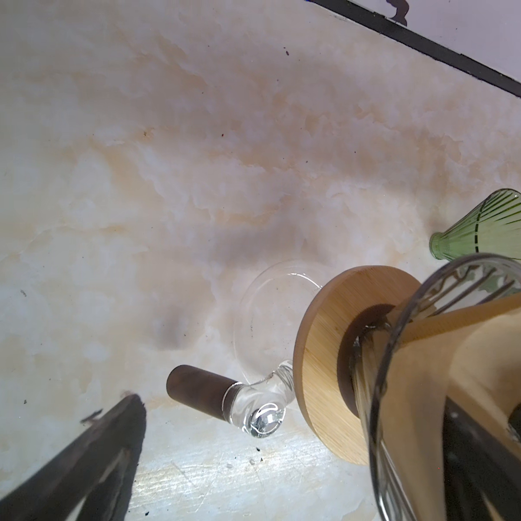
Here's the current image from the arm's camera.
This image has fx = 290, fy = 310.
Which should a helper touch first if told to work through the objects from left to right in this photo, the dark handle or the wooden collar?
The dark handle.
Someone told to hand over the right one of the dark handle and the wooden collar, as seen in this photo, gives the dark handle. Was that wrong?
Yes.
